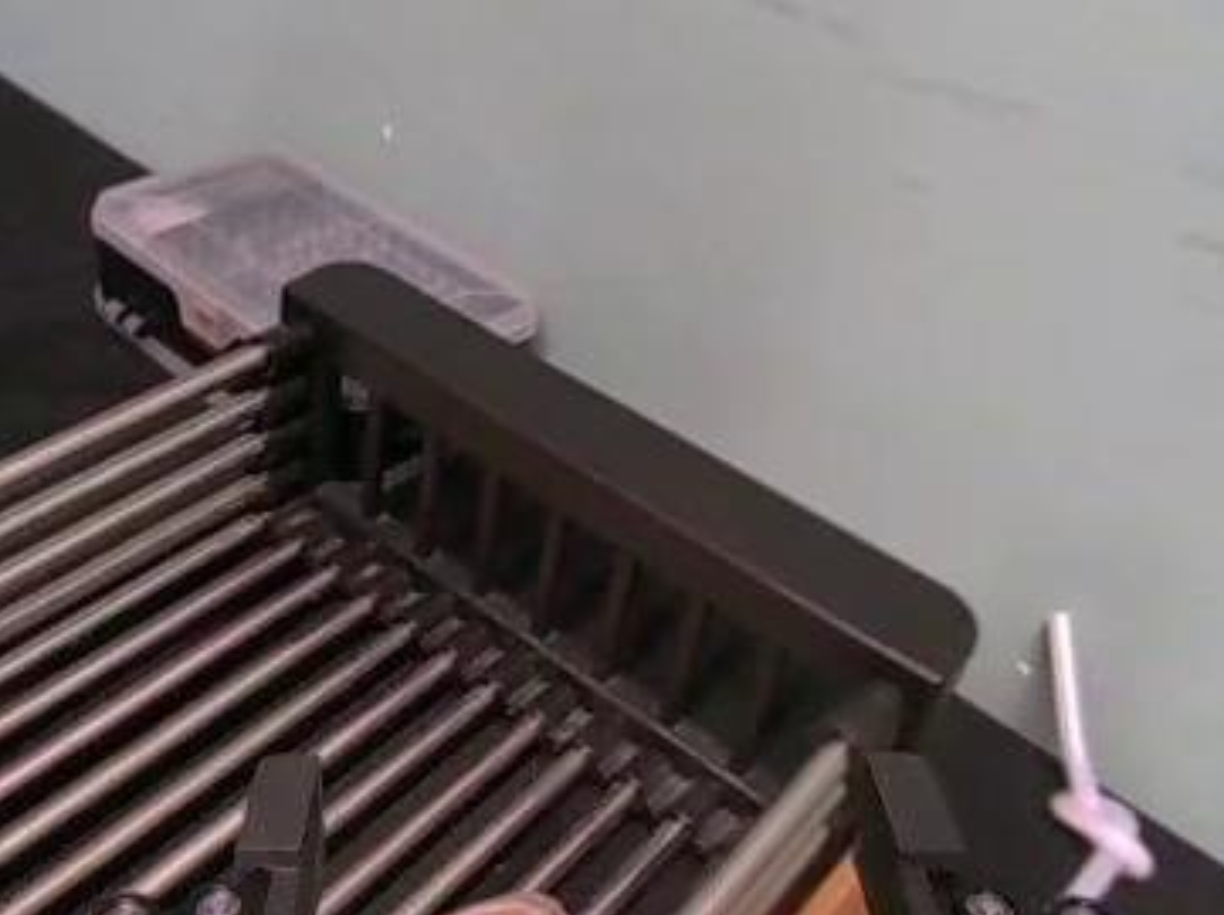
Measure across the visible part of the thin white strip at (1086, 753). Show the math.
Physical size ≈ 7.6 cm
Edges: (1060, 611), (1111, 888)
Apparent size = √((1111 − 1060)² + (888 − 611)²) = 282 px
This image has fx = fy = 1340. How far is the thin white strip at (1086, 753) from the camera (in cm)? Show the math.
Distance from the camera = focal length × physical size / apparent size = 1340 × 7.6 / 282 = 36.1 cm
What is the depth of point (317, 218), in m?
0.507
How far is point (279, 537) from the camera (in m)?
0.413
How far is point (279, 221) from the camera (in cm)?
50.3
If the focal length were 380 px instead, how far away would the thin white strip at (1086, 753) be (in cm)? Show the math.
Distance from the camera = focal length × physical size / apparent size = 380 × 7.6 / 282 = 10.2 cm
